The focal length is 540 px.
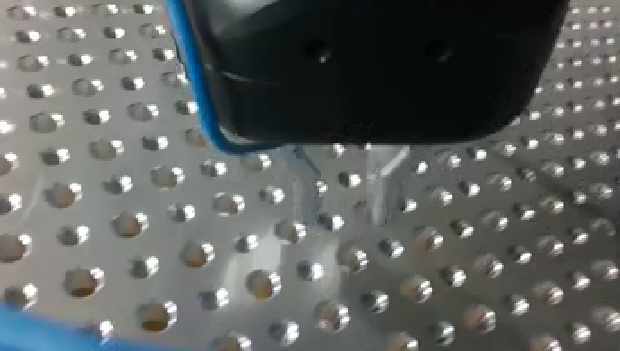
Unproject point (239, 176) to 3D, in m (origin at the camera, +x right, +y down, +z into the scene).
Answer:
(-0.022, 0.000, 0.168)

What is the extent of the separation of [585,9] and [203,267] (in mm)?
283

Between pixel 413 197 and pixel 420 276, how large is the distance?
0.100 ft

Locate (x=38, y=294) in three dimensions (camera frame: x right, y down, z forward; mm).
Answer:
(-65, 28, 129)

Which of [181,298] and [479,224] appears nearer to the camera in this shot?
[181,298]

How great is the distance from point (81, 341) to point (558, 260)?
14.5 centimetres

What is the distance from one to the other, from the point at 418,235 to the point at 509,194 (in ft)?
0.149

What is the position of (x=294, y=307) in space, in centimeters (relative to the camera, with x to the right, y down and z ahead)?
(-0.4, 3.5, 14.5)

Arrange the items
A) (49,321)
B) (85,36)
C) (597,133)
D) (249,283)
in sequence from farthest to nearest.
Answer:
(597,133) → (85,36) → (249,283) → (49,321)

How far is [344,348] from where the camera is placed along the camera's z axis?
141 mm

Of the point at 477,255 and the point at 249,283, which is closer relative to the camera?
the point at 249,283

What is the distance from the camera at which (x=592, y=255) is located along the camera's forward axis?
0.186 meters

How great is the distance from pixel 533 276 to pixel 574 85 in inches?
5.04

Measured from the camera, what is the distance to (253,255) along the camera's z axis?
15.2 cm

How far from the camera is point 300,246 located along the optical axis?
0.158 m

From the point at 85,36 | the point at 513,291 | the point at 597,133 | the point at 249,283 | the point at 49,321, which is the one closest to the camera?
the point at 49,321

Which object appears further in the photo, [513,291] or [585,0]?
[585,0]

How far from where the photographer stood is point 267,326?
0.139 meters

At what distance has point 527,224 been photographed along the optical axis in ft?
0.617

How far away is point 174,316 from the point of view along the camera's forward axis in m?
0.134

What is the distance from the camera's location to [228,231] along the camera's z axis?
0.154 m

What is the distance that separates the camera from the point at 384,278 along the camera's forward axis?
0.158 m
